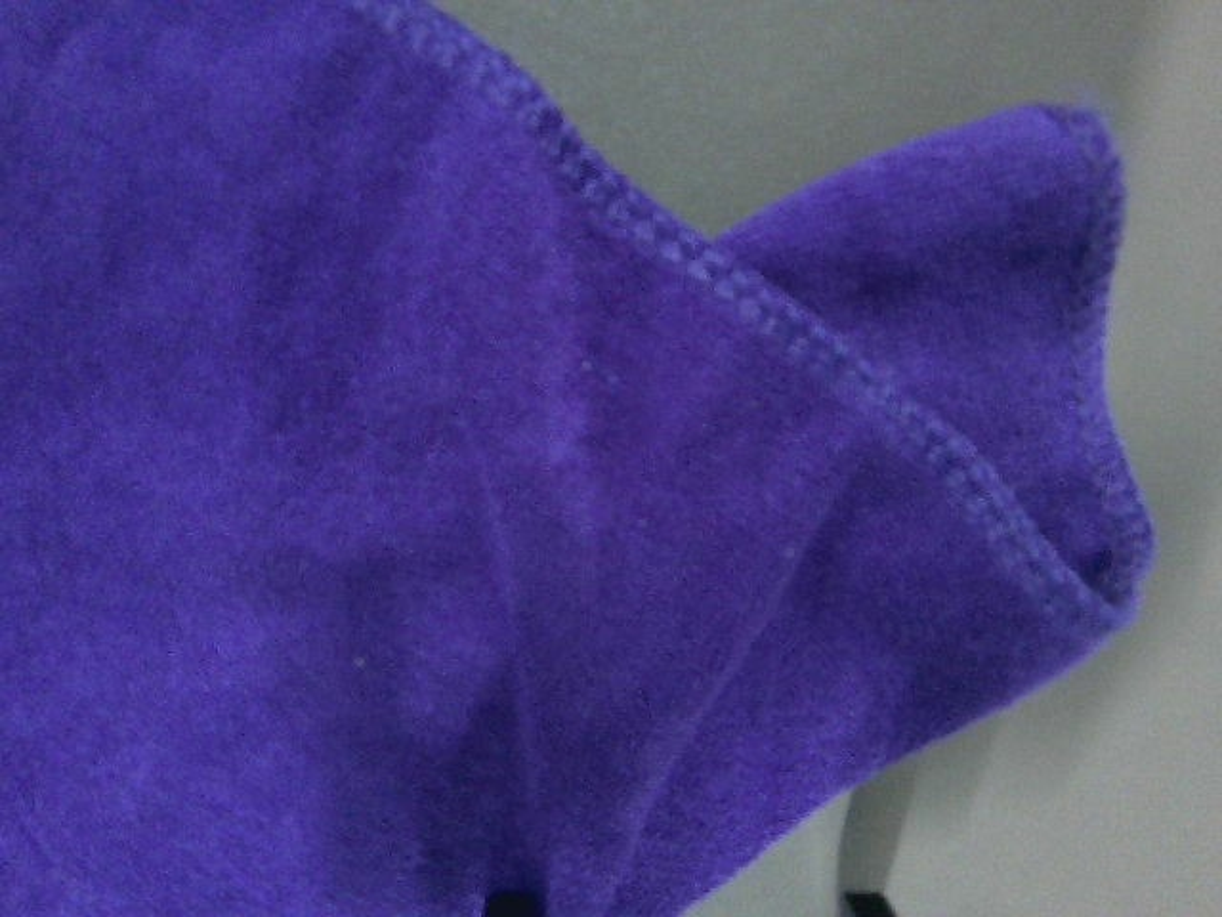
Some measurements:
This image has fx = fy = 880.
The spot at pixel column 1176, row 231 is 0 cm above the table.
